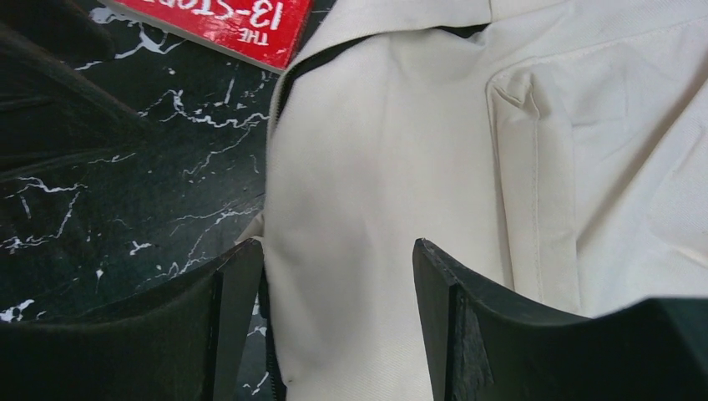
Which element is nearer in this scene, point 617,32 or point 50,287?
point 617,32

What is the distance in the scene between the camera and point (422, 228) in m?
0.225

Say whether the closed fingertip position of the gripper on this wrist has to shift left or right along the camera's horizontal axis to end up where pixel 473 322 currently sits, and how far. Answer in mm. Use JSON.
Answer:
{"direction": "right", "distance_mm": 33}

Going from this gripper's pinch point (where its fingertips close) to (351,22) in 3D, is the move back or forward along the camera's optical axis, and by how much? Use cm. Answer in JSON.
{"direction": "forward", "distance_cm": 2.2}

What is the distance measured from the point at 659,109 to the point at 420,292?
0.201m

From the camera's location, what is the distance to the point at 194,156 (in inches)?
9.87

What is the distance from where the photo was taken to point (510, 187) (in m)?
0.223

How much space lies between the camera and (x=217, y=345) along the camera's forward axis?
3.91 inches

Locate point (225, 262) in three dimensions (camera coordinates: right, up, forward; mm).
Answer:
(-40, -18, 112)

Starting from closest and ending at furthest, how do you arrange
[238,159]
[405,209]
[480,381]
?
[480,381]
[405,209]
[238,159]

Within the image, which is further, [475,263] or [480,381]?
[475,263]

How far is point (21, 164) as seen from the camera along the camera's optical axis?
0.117 metres

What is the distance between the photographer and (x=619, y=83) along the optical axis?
21.7 centimetres

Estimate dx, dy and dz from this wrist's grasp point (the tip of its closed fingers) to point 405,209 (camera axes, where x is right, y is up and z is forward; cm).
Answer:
(3.8, 1.5, 7.0)

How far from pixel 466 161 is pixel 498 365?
18.1 centimetres

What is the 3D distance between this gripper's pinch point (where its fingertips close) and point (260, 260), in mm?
32

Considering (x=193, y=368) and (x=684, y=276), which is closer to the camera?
(x=193, y=368)

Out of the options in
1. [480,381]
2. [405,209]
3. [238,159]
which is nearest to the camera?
[480,381]

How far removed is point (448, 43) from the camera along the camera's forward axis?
0.698ft

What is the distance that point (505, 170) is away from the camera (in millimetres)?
225

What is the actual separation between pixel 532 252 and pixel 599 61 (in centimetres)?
12.5

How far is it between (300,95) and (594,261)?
0.195m

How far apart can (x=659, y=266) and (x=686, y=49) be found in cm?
13.2

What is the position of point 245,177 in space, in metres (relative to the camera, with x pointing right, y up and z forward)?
(-0.076, 0.019, 0.252)

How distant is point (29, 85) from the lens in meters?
0.106

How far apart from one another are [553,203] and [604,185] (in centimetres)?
3.9

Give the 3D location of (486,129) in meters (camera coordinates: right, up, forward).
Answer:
(0.084, 0.047, 0.231)
